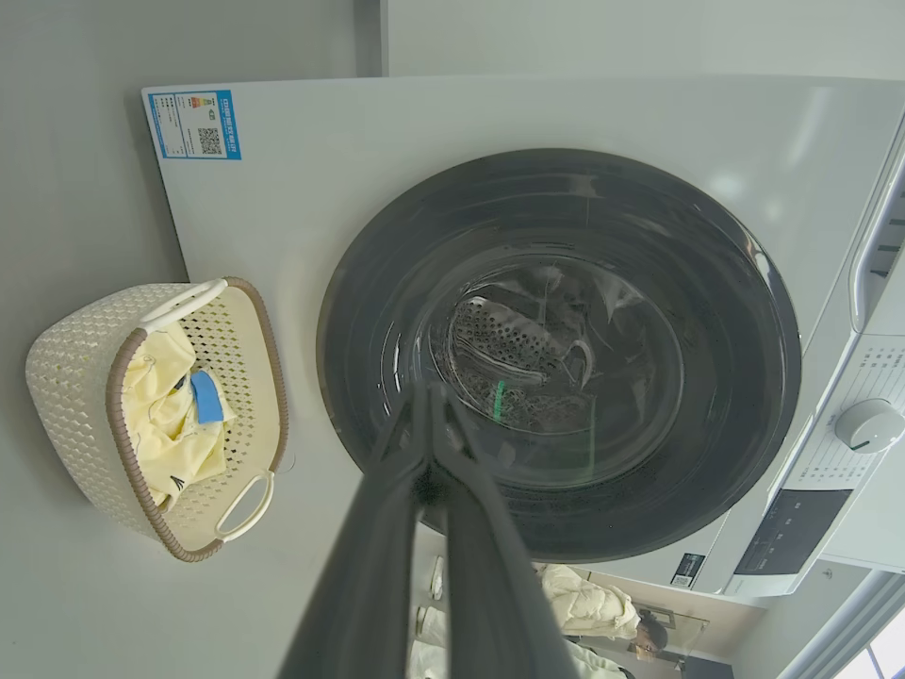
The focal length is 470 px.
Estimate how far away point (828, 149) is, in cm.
34.0
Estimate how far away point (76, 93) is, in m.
0.432
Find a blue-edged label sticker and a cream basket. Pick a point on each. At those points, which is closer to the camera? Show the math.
Blue-edged label sticker: pixel (192, 114), depth ≈ 46.0 cm
Cream basket: pixel (83, 350), depth ≈ 38.6 cm
Depths: 38.6 < 46.0
Answer: cream basket
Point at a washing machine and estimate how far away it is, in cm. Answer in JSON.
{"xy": [674, 257], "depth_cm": 39.7}
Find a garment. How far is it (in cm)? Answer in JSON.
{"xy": [175, 441], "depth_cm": 52.9}
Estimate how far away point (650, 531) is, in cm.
50.8
